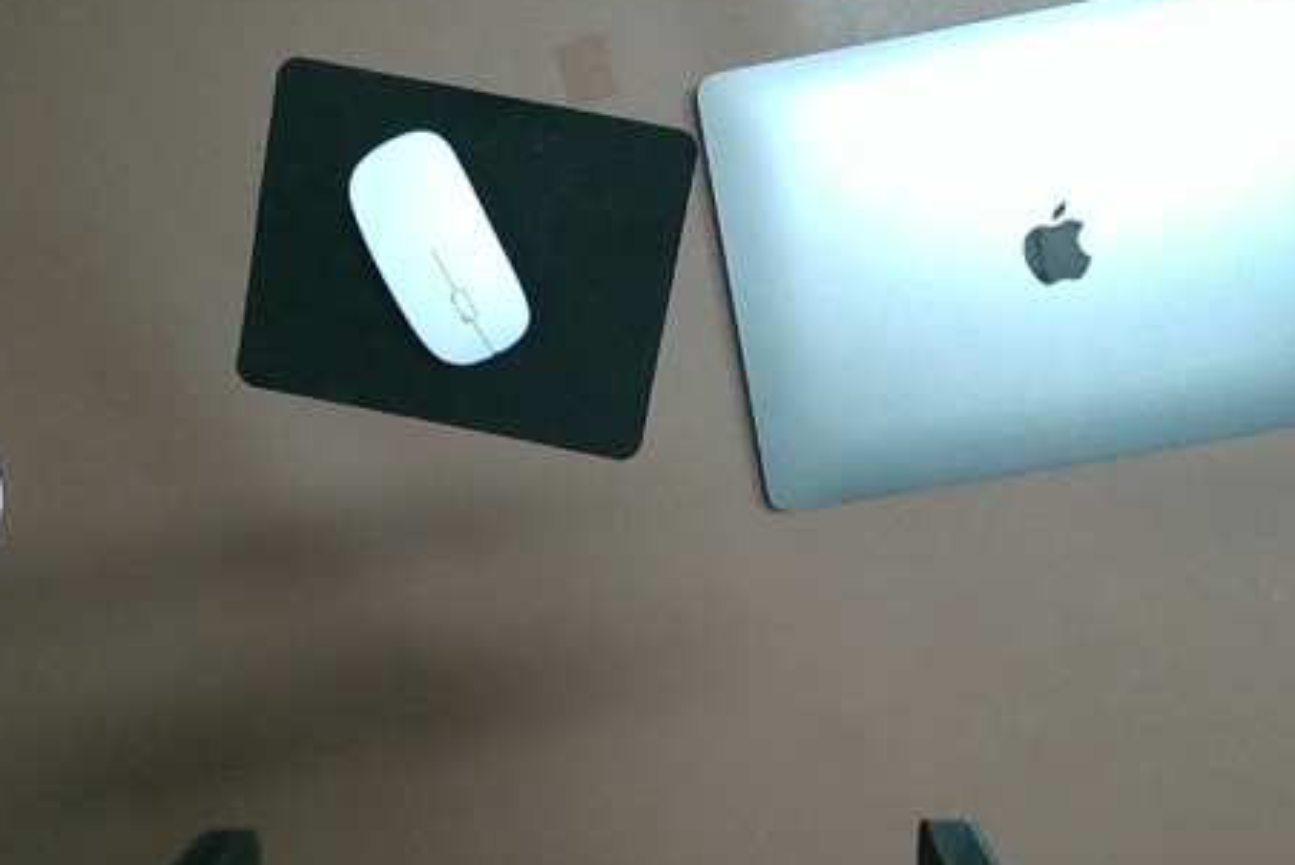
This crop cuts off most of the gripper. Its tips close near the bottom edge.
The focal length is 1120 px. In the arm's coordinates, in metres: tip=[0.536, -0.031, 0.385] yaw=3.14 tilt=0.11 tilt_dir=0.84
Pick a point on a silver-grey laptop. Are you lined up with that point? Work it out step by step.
Silver-grey laptop: at (1060, 231)
Going straight down, the gripper lands at: (701, 424)
Offset right in the image ~ 0.169 m
Offset up in the image ~ 0.089 m
Image right, in the arm's axes = (cos(yaw), sin(yaw)) = (cos(3.14), sin(3.14)) = (-1.000, 0.002)
Image up, in the arm's axes = (-sin(yaw), cos(yaw)) = (-0.002, -1.000)
Move = offset right * image right + offset up * image up = 0.169 * (-1.000, 0.002) + 0.089 * (-0.002, -1.000) = (-0.169, -0.089) m
New position = tip + move = (0.536, -0.031) + (-0.169, -0.089) = (0.367, -0.120) m
Length of the move = sqrt((-0.169)**2 + (-0.089)**2) = 0.191 m
Lined up (within 0.02 m)? 0.191 >= 0.02, so no
